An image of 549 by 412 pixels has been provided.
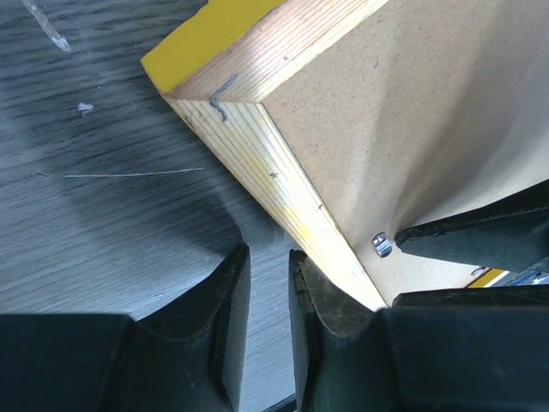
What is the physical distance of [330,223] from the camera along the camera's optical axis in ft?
0.481

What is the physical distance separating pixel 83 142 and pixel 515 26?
0.464 feet

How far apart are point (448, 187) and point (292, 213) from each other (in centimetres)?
9.3

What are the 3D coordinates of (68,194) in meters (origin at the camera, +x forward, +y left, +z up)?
(0.096, 0.054, 0.003)

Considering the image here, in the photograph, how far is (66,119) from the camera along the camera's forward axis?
0.273ft

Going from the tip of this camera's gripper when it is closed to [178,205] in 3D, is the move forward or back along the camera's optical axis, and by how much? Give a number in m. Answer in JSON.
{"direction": "back", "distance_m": 0.033}

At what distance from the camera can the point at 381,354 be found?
0.035 m

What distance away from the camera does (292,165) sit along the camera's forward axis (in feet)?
0.377

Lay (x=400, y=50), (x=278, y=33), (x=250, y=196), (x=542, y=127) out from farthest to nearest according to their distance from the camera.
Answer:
(x=542, y=127) → (x=250, y=196) → (x=400, y=50) → (x=278, y=33)

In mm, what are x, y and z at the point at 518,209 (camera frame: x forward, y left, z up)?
(146, -97, -2)

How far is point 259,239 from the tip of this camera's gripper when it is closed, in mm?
6

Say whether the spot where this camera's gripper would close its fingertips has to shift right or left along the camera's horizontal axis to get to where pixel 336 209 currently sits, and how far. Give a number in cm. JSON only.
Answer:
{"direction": "right", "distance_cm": 2.7}

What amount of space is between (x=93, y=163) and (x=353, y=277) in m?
0.137

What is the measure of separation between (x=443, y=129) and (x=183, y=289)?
0.120m

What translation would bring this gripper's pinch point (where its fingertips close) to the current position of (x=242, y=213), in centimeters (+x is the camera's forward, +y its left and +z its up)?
(-1.6, 0.9, 1.6)

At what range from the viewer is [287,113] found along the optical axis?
101mm

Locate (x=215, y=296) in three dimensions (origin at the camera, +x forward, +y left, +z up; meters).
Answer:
(0.092, 0.015, -0.023)

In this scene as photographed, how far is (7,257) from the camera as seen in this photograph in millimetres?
100

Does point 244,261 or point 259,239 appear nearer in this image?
point 244,261

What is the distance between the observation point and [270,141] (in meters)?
0.104

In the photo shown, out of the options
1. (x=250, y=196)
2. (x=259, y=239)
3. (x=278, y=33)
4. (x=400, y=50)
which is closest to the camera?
(x=278, y=33)

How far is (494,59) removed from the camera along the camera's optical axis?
133mm

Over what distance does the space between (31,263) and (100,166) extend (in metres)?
0.037

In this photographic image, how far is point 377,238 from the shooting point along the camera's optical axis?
0.176 m

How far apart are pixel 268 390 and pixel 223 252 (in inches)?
7.73

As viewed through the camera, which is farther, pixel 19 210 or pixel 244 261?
pixel 244 261

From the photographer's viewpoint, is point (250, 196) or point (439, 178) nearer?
point (250, 196)
